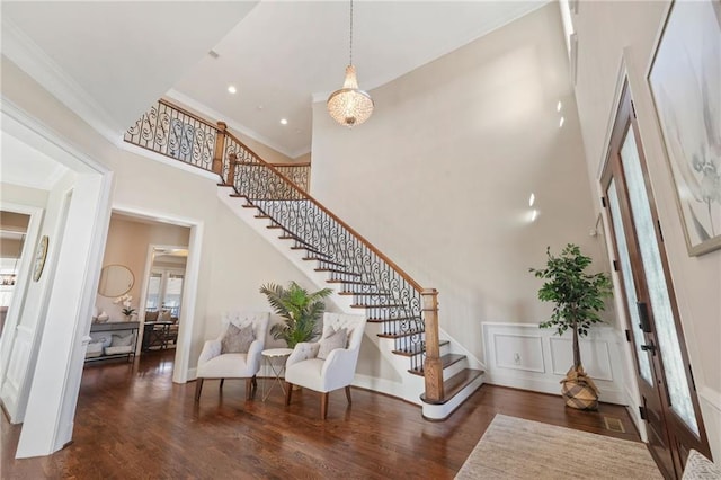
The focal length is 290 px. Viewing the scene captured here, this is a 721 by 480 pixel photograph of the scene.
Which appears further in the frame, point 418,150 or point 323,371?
point 418,150

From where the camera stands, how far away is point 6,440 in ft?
8.14

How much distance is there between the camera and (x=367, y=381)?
3.87 metres

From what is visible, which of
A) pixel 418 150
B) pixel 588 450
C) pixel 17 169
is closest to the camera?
pixel 588 450

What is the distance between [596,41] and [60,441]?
5363mm

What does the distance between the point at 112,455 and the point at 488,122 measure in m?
6.02

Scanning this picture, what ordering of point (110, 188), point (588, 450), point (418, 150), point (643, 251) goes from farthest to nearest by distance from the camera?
1. point (418, 150)
2. point (110, 188)
3. point (588, 450)
4. point (643, 251)

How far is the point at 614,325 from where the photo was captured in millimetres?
3402

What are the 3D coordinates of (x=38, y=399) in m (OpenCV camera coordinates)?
(-2.59, 1.29, 2.35)

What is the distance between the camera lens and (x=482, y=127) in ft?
16.0

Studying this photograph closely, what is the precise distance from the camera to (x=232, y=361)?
11.5ft

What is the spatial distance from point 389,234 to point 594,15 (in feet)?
12.7

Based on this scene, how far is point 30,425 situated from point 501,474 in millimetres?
3586

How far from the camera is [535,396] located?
361cm

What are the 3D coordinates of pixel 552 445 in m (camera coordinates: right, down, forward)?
(1.57, 1.68, 2.38)

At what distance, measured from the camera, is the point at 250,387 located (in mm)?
3527

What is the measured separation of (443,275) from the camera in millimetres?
4793

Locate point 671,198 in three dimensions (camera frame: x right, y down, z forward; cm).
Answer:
(131, -17, 122)

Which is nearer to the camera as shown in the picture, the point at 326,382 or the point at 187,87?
the point at 326,382

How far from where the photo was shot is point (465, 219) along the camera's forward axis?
4.73 meters

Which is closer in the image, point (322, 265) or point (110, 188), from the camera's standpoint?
point (110, 188)

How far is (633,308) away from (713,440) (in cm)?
163

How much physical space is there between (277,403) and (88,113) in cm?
339
